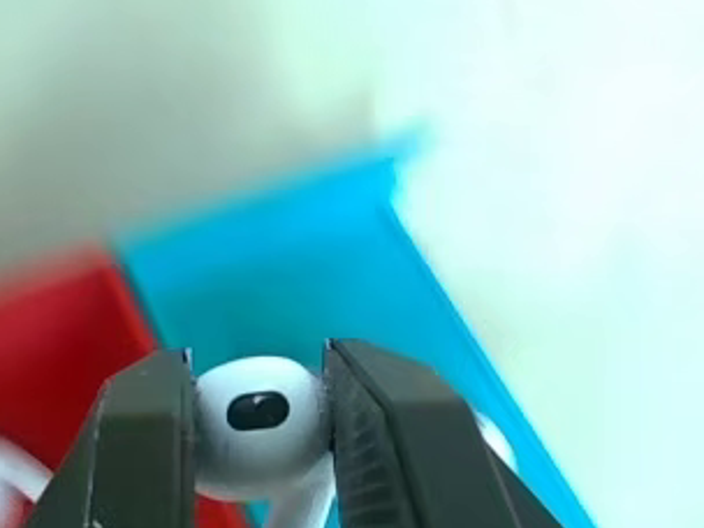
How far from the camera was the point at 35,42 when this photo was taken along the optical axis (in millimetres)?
217

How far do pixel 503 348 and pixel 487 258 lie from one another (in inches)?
0.93

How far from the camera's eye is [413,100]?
24.4 centimetres

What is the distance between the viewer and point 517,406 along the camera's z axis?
8.15 inches

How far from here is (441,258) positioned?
0.223 metres

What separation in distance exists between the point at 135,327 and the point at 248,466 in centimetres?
8.8

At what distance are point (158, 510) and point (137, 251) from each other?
4.49 inches

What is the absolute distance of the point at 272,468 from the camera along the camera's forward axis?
0.097m

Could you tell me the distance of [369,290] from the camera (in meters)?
0.207

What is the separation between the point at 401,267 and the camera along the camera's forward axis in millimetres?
213

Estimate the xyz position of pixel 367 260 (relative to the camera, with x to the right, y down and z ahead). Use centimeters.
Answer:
(0.3, -0.1, 21.1)

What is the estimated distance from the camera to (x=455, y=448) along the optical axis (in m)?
0.075

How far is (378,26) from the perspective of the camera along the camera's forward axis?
25.2 cm

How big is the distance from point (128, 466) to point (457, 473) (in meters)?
0.026

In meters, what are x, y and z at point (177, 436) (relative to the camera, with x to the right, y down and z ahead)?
(-0.014, 0.014, 0.074)

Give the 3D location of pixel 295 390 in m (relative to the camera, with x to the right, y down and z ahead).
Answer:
(-0.006, 0.013, 0.097)
